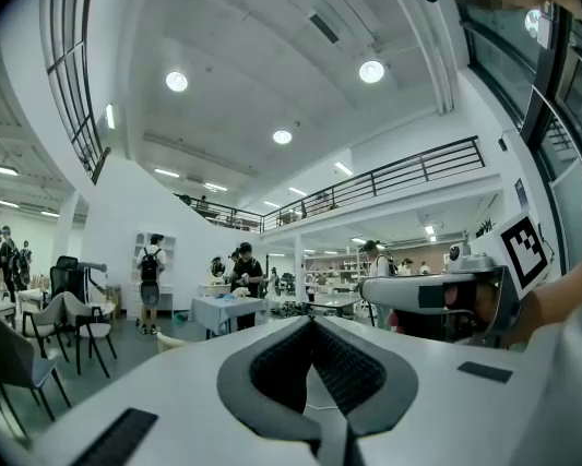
Give me the depth of pixel (223, 103).
[a] 8.24m [b] 4.68m
Answer:
b
How far is pixel (287, 155) from me, looking through this camera?
[a] 7.20m [b] 11.49m
Answer:
a
Now determine: pixel (319, 81) or pixel (218, 167), which is farther from the camera?
[a] pixel (218, 167) [b] pixel (319, 81)
Answer:
a
How far does the camera sit from pixel (340, 165)?
[a] 7.02m [b] 10.46m
Answer:
a
Looking at this photo, what's the depth of pixel (196, 326)?
[a] 5.34m [b] 3.06m
Answer:
b
